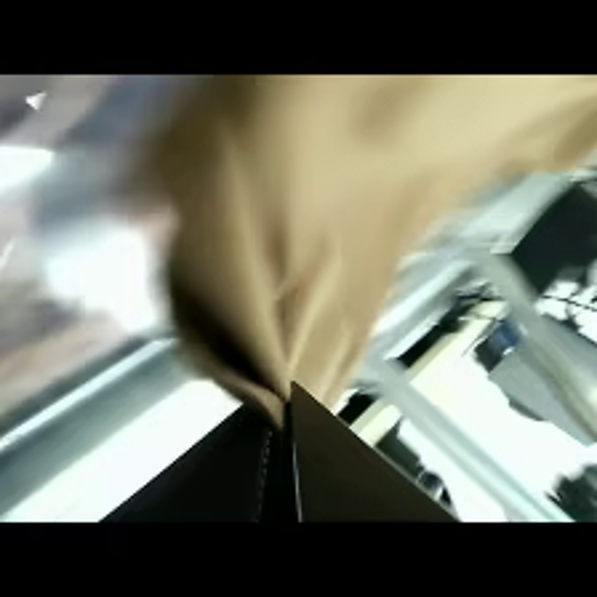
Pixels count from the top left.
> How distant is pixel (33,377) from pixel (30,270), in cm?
6.3 centimetres
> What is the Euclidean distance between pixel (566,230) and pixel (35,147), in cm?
61.4 centimetres
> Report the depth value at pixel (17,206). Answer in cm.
18.4 centimetres
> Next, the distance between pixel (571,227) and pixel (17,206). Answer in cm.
61.5 centimetres
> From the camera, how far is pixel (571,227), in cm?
66.5 centimetres
